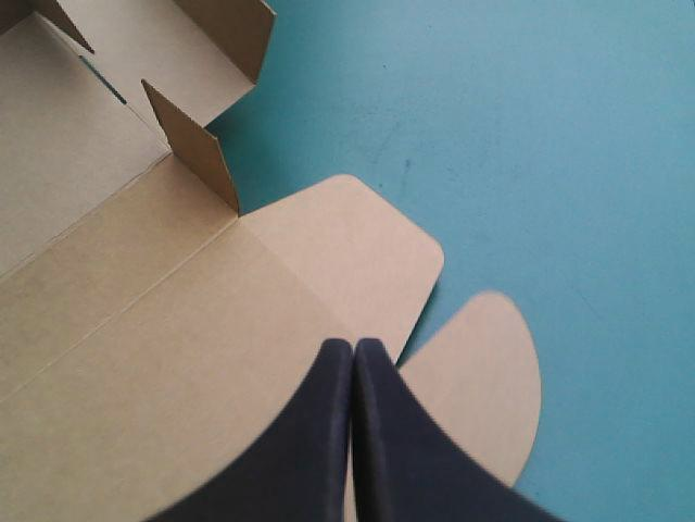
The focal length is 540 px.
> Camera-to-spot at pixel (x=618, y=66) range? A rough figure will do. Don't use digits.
fifty-seven centimetres
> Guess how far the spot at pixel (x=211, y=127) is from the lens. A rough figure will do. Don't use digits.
fifty-five centimetres
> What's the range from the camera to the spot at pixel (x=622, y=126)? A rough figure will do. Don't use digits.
fifty-three centimetres
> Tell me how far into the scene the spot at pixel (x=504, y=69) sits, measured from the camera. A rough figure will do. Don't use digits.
fifty-eight centimetres
